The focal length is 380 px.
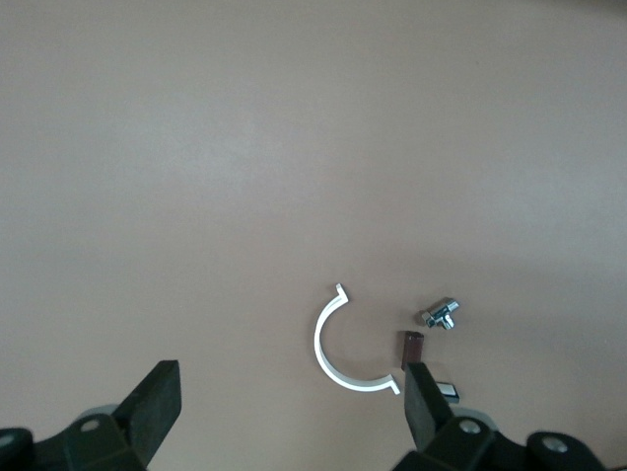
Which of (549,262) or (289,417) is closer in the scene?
(549,262)

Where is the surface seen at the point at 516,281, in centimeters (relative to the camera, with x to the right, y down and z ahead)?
(32.4, 7.4, 60.3)

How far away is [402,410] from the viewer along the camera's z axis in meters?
0.634

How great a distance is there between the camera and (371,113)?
1.958ft

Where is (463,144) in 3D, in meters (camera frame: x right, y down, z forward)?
(0.234, -0.141, 0.591)

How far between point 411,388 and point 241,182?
52.0 cm

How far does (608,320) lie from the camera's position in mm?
599

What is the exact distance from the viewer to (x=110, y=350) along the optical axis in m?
0.662

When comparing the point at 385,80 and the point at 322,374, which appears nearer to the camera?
the point at 385,80

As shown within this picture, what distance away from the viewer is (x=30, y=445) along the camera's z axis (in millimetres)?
99

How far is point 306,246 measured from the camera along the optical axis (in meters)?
0.623

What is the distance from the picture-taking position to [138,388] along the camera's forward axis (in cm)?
12.5

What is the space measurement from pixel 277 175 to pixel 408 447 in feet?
1.663

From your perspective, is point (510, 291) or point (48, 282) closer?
point (510, 291)

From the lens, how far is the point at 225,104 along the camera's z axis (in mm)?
611

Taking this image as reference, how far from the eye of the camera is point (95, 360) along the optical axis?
0.665 metres

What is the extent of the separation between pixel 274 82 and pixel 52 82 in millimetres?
367

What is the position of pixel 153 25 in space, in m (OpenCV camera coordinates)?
(-0.255, -0.334, 0.608)

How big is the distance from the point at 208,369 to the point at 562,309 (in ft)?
1.940

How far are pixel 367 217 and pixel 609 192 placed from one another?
37.5 centimetres

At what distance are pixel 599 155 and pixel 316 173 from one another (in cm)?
43.6
